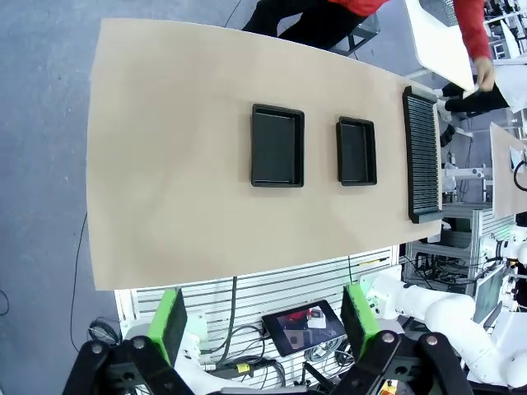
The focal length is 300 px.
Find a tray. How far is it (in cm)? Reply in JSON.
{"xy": [277, 127], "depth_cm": 70.7}
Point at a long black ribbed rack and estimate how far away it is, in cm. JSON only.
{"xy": [422, 144], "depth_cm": 95.0}
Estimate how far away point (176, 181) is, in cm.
60.6
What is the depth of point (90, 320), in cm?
125.3
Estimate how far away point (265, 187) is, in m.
0.672
